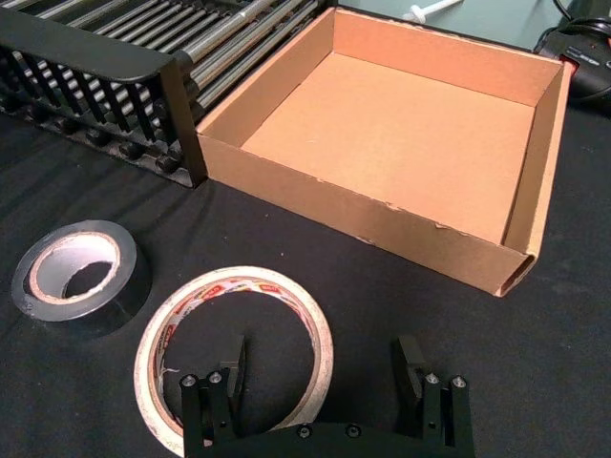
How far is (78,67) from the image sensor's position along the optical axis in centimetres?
18.4

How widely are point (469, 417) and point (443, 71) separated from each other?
0.286 metres

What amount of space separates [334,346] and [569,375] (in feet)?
0.372

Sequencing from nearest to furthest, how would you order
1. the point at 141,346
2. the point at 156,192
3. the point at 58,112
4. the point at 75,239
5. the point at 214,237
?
the point at 141,346 → the point at 75,239 → the point at 214,237 → the point at 156,192 → the point at 58,112

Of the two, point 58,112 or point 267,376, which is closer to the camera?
point 267,376

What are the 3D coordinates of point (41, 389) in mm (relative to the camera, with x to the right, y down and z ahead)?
(-125, 73, 174)

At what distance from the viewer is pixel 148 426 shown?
0.517ft

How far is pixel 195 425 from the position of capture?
0.464 ft

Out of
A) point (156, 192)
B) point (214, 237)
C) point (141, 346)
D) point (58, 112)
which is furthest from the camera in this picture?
point (58, 112)

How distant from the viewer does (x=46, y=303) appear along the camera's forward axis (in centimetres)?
17.4

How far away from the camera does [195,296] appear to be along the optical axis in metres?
0.199

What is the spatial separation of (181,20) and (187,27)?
0.055 feet

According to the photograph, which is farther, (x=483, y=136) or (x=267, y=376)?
(x=483, y=136)

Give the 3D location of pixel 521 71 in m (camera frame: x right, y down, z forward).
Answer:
(0.170, -0.130, 0.296)

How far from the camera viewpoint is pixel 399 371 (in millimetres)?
171

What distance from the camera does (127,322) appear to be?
19.4 centimetres

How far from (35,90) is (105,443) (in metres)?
0.267

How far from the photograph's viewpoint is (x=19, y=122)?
0.296 metres

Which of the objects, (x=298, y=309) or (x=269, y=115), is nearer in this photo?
(x=298, y=309)

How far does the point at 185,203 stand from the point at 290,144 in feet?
0.290

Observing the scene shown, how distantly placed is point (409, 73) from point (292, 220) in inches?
7.87

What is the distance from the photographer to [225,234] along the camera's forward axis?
230 millimetres

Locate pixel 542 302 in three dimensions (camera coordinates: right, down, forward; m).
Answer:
(0.127, 0.037, 0.202)
